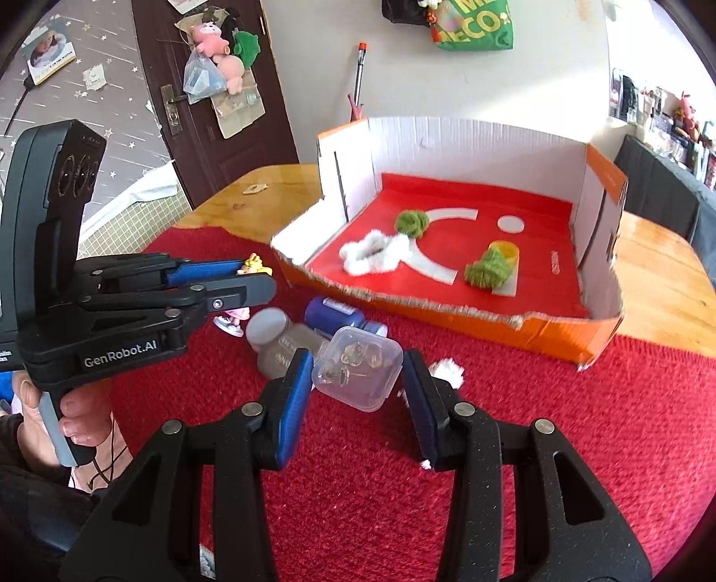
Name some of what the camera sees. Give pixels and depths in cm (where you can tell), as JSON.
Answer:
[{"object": "grey bottle", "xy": [278, 345], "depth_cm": 18.9}, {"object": "white tuft", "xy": [448, 370], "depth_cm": 15.3}, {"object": "red cloth", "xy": [563, 423], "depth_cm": 12.3}, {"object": "figurine", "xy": [255, 267]}, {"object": "blue bottle", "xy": [336, 314], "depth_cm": 19.3}, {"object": "clear plastic box", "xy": [358, 374]}]

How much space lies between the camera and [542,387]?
14.5 centimetres

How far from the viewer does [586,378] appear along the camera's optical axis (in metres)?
0.138

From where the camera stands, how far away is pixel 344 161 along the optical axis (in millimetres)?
291

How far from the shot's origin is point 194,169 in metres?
1.065

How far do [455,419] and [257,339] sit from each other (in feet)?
0.564

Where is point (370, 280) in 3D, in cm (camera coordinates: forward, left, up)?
(24.3, -1.2, 0.5)

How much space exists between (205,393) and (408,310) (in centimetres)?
16.9

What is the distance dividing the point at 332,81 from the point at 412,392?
1545mm

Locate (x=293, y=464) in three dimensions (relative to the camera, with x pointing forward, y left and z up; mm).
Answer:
(142, 39, -109)

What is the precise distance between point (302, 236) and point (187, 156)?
1.182 m

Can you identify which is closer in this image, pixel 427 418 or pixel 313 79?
pixel 427 418

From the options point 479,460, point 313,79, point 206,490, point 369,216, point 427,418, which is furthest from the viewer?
point 313,79

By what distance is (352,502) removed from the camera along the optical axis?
120mm

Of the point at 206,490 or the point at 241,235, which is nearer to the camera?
the point at 206,490

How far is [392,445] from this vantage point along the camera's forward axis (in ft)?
0.469

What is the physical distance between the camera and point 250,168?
136.1 centimetres

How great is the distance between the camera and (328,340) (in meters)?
0.189
